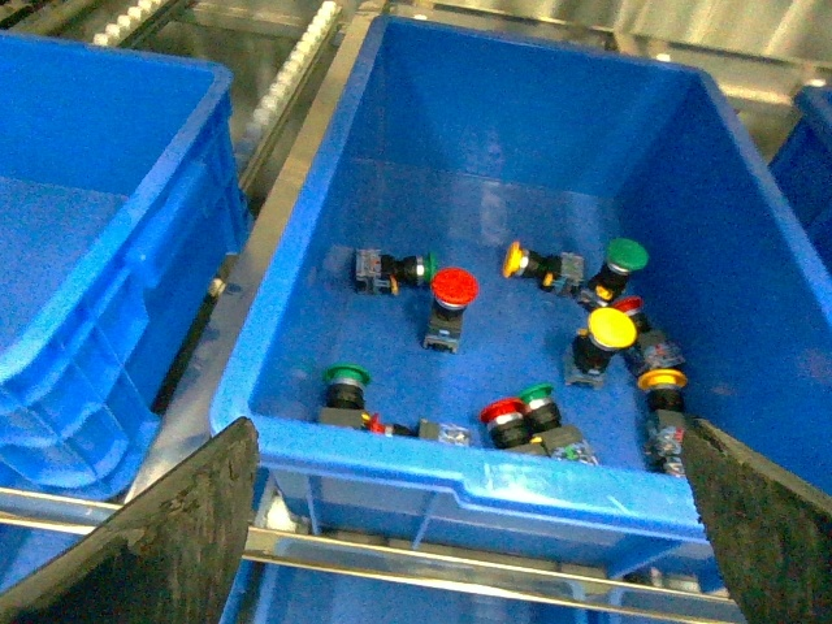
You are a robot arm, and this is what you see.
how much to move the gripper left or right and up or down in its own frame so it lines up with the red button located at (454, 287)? right by 2.1 cm / down by 12.4 cm
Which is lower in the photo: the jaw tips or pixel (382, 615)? pixel (382, 615)
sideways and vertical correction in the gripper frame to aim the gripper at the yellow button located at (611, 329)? right by 14.6 cm / down by 14.8 cm
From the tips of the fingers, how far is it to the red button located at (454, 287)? 32.7 cm
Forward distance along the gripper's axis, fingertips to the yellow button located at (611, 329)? 27.5 cm
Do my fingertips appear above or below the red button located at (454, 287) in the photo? below
